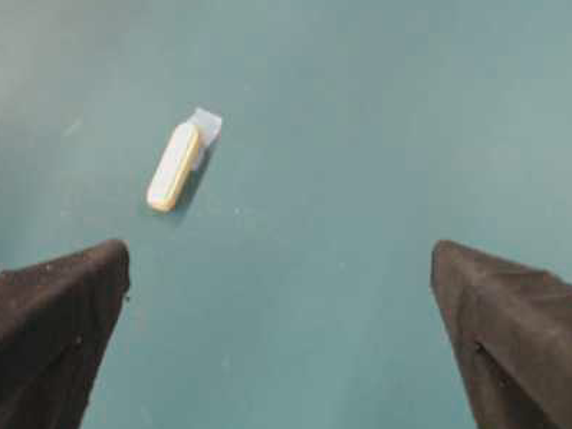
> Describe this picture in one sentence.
Two dark gripper fingers are open above a plain teal surface, where a small, long, whitish piece with a yellowish edge lies beside a pale, see-through scrap.
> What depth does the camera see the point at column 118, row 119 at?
~27.1 cm
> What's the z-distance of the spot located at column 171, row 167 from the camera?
~26.1 cm
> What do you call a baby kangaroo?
A joey
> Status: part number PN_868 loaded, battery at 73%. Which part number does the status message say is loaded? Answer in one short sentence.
The loaded part number is PN_868.
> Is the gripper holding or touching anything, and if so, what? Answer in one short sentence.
The gripper doesn't appear to be holding or touching anything.
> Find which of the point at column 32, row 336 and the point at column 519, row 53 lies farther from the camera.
the point at column 519, row 53
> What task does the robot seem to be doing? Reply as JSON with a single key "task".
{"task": "possibly approaching a small object on a flat surface to pick it up"}
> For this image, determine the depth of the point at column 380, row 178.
~27.1 cm
